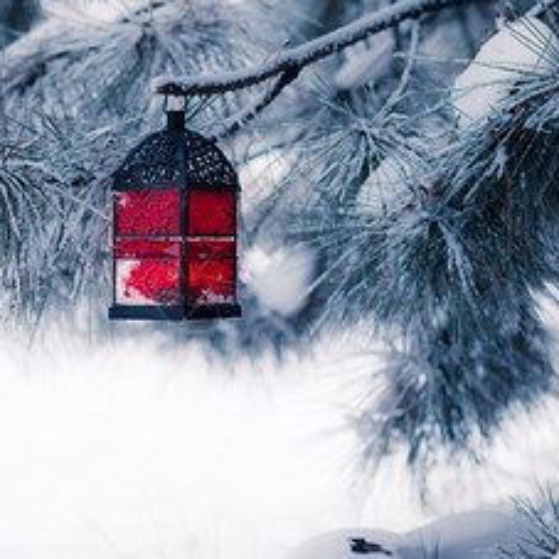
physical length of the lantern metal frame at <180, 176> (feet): 0.6
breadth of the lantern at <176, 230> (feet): 0.3
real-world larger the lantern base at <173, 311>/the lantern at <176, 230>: lantern
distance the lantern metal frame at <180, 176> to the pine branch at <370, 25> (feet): 1.0
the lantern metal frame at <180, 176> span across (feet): 0.3
